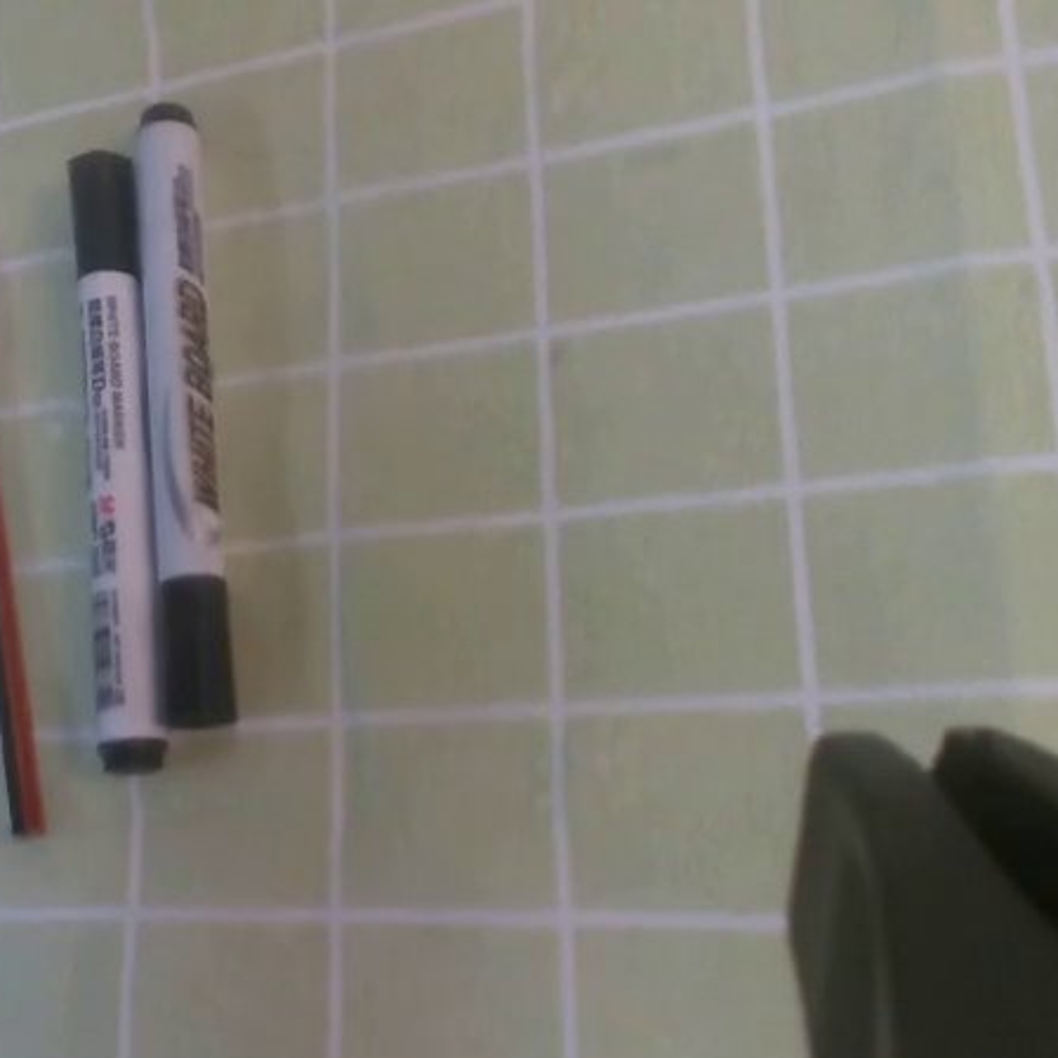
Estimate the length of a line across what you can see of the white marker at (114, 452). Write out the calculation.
Physical size ≈ 14.9 cm
Opposite edges: (98, 151), (133, 772)
Size in pixels = √((133 − 98)² + (772 − 151)²) = 622 px
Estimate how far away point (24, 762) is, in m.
0.324
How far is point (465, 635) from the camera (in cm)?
29.4
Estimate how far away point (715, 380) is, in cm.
28.6
